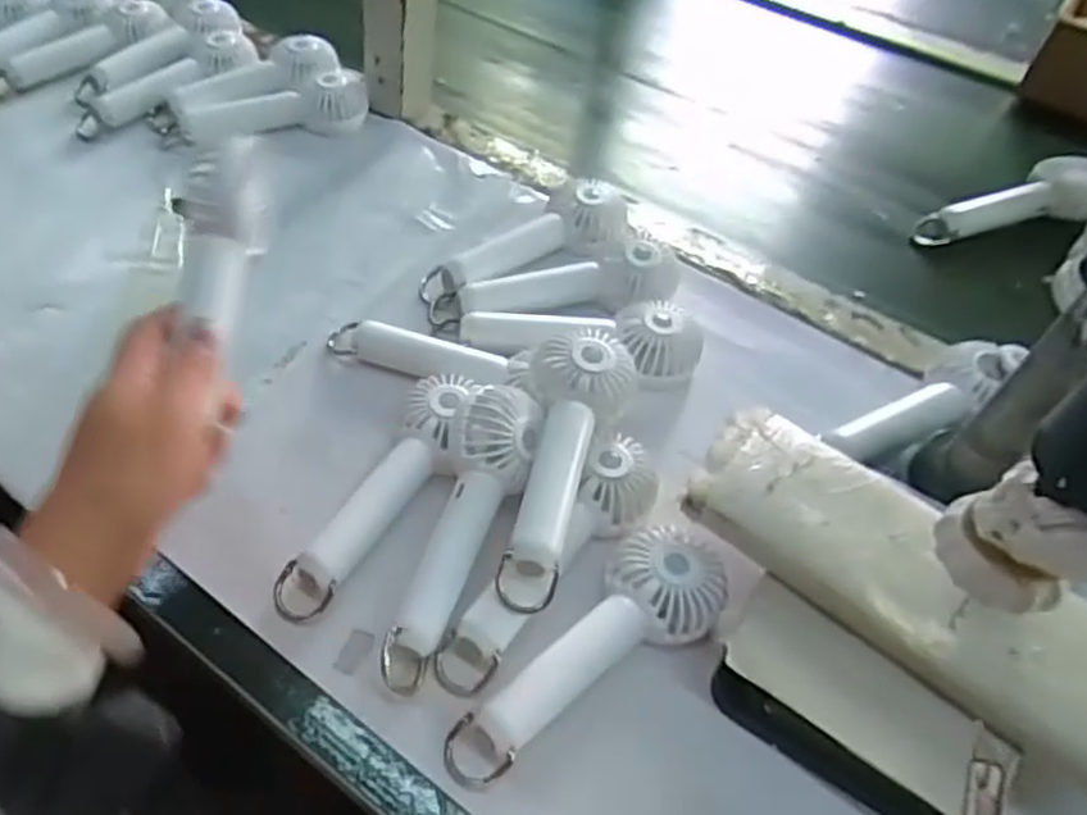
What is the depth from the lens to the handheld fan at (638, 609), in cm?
38.8
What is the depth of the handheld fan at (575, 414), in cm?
42.2
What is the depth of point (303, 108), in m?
0.635
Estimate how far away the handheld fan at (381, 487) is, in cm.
43.7
